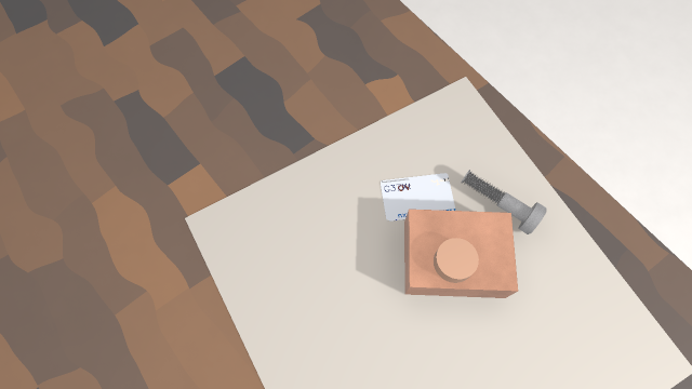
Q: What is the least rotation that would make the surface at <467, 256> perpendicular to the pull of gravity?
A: Approximately 0 degrees.
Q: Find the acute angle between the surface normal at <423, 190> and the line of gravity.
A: Approximately 0 degrees.
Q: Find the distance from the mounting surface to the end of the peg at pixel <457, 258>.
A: Approximately 0.020 m.
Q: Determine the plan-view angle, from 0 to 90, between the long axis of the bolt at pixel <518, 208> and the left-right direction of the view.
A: Approximately 36 degrees.
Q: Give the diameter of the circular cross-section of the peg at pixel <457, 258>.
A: Approximately 0.044 m.
